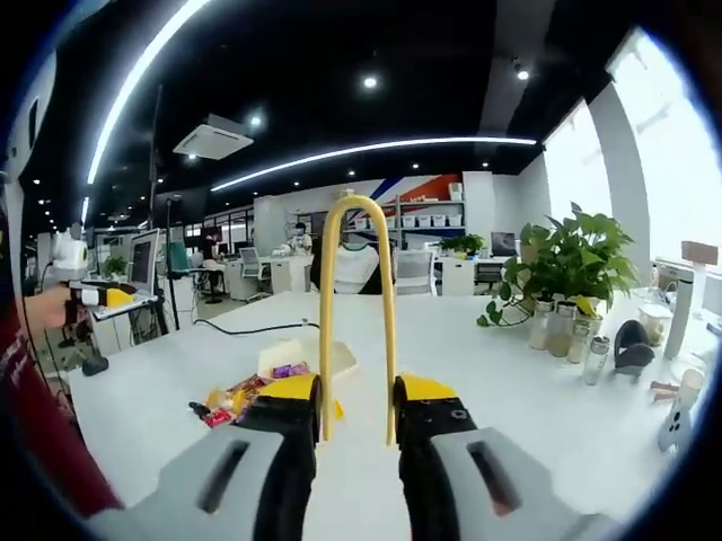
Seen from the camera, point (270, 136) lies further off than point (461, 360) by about 2.8 m.
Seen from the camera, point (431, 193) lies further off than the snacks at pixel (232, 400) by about 4.5 m.
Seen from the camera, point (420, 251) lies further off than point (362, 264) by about 1.2 m.
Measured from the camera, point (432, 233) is 4.7 m away.
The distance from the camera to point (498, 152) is 3.7 m.
